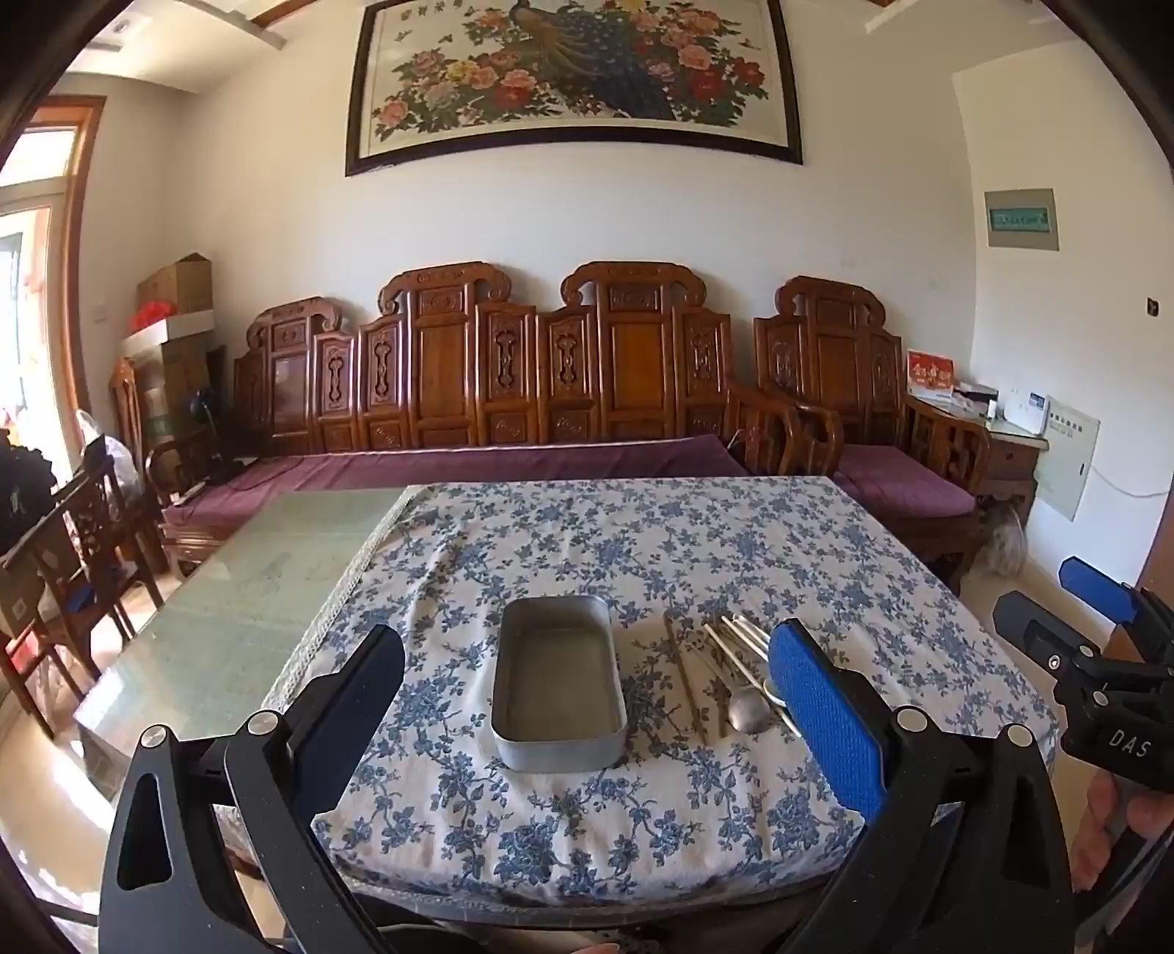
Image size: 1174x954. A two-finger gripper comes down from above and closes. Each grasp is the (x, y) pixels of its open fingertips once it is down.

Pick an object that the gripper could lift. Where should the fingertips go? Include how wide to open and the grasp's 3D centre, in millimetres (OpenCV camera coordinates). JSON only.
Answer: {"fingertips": [[569, 738], [581, 782]], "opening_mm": 51, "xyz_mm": [-10, 233, 358]}

